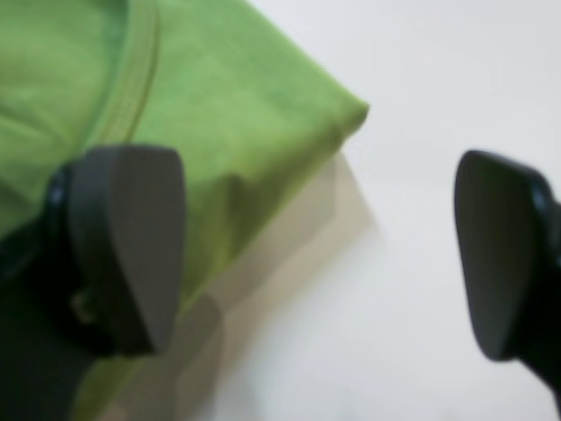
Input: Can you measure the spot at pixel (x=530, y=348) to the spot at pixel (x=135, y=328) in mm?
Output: 67
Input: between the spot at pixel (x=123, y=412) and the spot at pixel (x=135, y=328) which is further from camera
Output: spot at pixel (x=123, y=412)
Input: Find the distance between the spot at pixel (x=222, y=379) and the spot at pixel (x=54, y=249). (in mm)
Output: 120
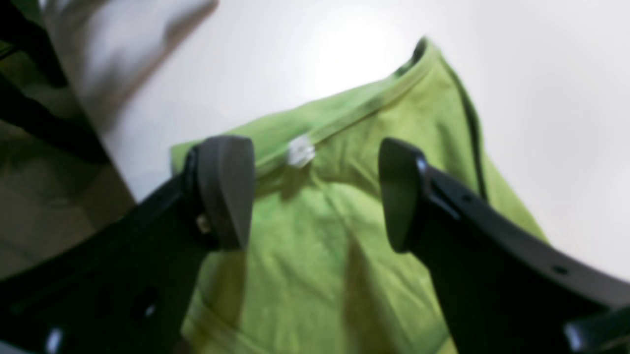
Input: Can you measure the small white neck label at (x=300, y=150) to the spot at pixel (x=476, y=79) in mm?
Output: 148
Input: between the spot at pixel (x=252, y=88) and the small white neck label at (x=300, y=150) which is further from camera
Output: spot at pixel (x=252, y=88)
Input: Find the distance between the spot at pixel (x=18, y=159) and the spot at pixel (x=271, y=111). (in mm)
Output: 1207
